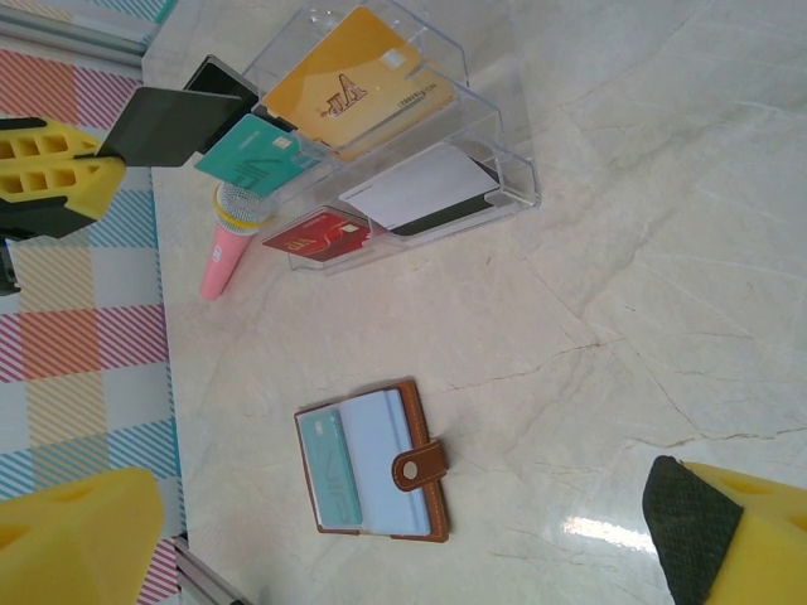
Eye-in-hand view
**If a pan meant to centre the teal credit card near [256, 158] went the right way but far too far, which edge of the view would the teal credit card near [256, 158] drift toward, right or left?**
right

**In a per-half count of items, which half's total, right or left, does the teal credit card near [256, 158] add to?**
left

